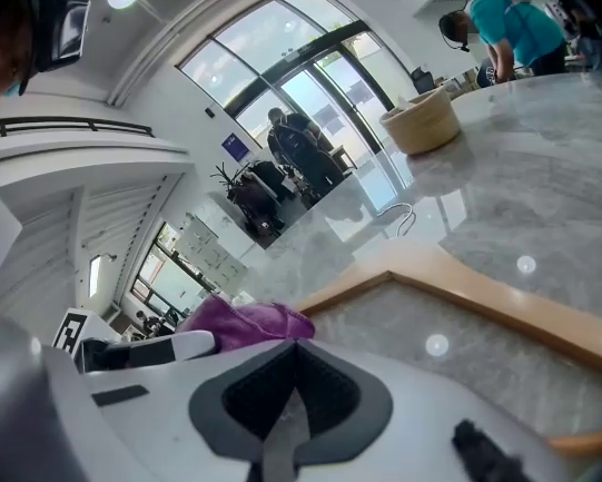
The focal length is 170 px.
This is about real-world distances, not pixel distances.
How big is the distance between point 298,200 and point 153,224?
324.8 cm

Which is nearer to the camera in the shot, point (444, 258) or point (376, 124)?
point (444, 258)

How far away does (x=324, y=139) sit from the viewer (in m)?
2.92

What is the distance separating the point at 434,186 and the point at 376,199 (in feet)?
0.34

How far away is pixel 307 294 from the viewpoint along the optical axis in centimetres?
21.0

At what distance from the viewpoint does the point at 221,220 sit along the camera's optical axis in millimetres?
2613

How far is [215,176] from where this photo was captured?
108.75 inches

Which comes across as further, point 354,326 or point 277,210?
point 277,210

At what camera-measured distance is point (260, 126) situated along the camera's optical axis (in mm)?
2762

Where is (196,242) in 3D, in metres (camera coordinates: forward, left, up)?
(2.752, 1.908, 0.005)

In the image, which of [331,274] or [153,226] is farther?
[153,226]

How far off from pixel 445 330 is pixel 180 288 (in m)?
5.07

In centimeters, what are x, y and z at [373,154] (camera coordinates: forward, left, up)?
(301.3, -142.3, 173.0)

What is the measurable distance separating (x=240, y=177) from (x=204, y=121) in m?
1.33

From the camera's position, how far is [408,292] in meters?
0.12

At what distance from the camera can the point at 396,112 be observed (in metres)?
0.32

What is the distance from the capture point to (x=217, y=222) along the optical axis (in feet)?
8.61

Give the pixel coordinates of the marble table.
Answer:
(565, 189)
